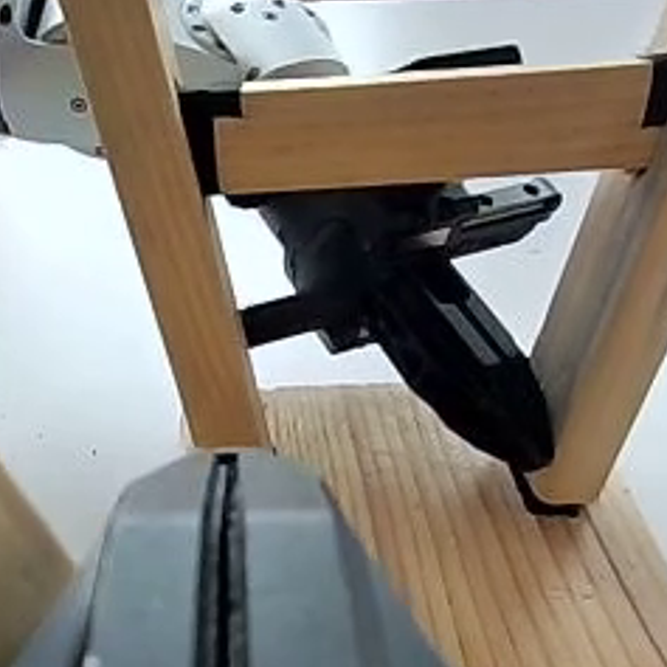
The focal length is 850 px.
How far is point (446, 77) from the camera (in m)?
0.200
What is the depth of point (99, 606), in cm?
7.7
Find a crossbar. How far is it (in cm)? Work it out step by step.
Pixel: (432, 128)
Endpoints: (214, 143), (652, 111)
Apparent size = √((652 − 214)² + (143 − 111)²) = 439 px
Actual size ≈ 10.4 cm
Distance from the camera = focal length × actual size ÷ apparent size = 850 × 10.4 ÷ 439 = 20.1 cm
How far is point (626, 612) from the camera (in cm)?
23.9
